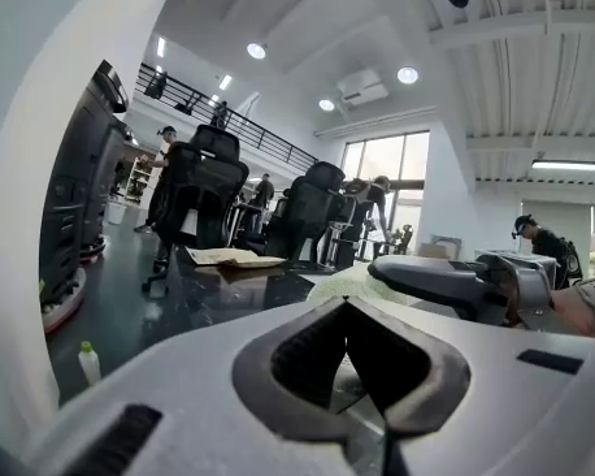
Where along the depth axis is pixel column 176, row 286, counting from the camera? 294 millimeters
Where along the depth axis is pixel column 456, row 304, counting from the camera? 112 millimeters
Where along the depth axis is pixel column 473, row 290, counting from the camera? 105 millimeters
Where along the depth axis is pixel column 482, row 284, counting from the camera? 102 millimeters
